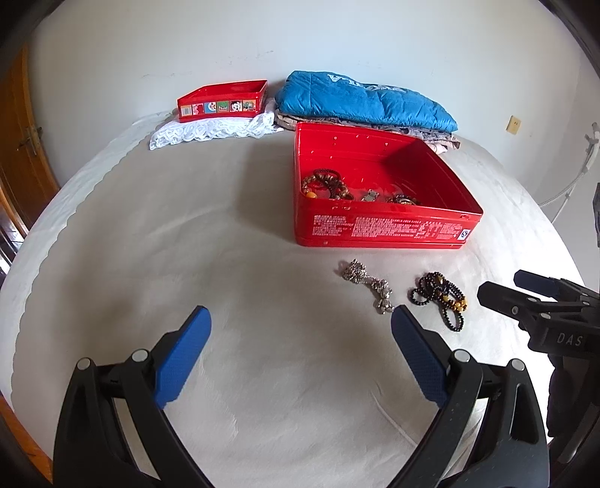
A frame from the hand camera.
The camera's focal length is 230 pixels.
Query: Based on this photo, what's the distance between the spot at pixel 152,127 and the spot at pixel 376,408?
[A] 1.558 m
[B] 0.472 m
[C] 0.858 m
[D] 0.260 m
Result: [C] 0.858 m
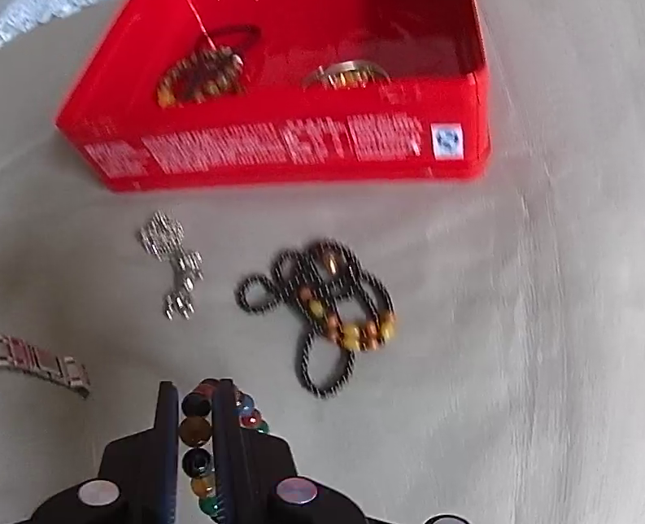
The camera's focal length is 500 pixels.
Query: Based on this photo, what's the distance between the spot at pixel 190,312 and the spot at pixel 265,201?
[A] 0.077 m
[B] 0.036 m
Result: [A] 0.077 m
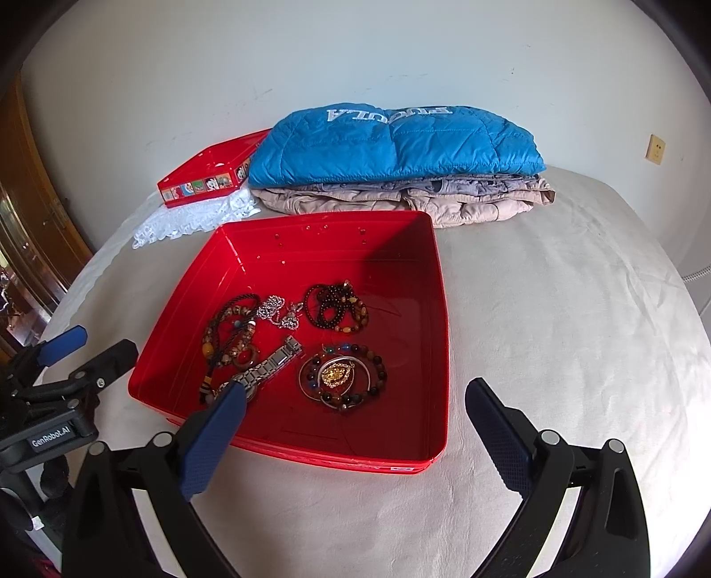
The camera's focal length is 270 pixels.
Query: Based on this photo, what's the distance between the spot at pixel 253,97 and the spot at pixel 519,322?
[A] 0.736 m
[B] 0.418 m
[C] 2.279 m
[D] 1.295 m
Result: [A] 0.736 m
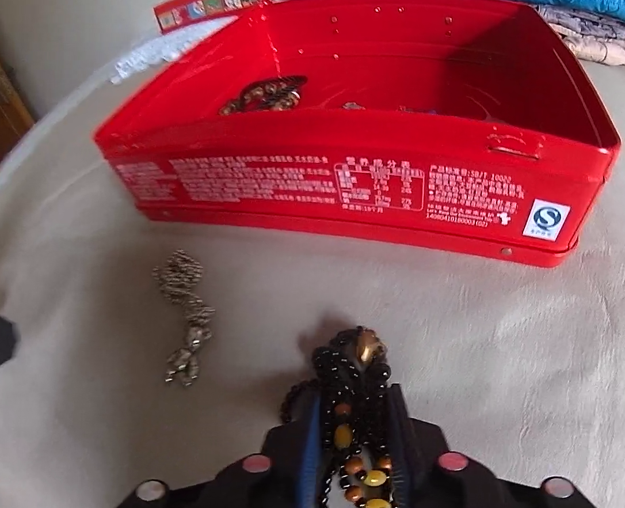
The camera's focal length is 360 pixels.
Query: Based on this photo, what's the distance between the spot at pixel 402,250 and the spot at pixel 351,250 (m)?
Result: 0.023 m.
